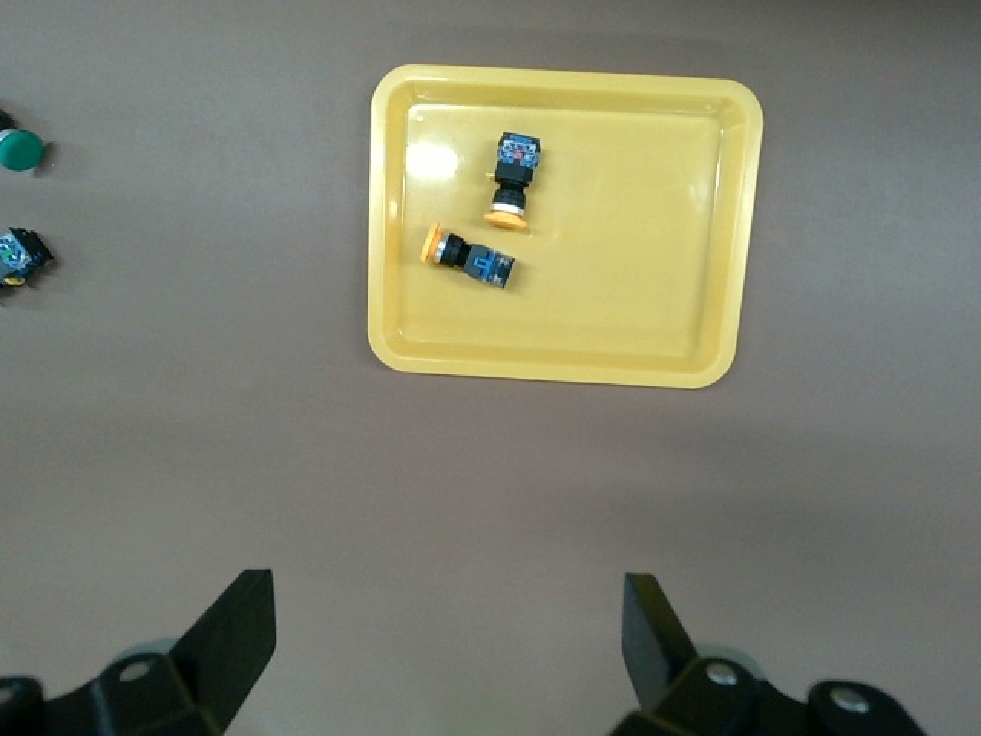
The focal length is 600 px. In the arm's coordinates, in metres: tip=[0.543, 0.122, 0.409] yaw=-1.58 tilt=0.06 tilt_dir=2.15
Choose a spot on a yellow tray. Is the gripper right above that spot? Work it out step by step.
Yellow tray: at (624, 287)
Spot straight below the gripper: (500, 372)
Error right in the image: about 0.114 m
Error up in the image: about 0.076 m
Image right, in the arm's axes = (cos(yaw), sin(yaw)) = (cos(-1.58), sin(-1.58)) = (-0.009, -1.000)
Image up, in the arm's axes = (-sin(yaw), cos(yaw)) = (1.000, -0.009)
Move = error right * image right + error up * image up = 0.114 * (-0.009, -1.000) + 0.076 * (1.000, -0.009) = (0.075, -0.115) m
Goal = tip + move = (0.543, 0.122) + (0.075, -0.115) = (0.618, 0.007) m
Length of the move = sqrt(0.075^2 + (-0.115)^2) = 0.137 m
Lined up (within 0.02 m)? 0.137 >= 0.02, so no
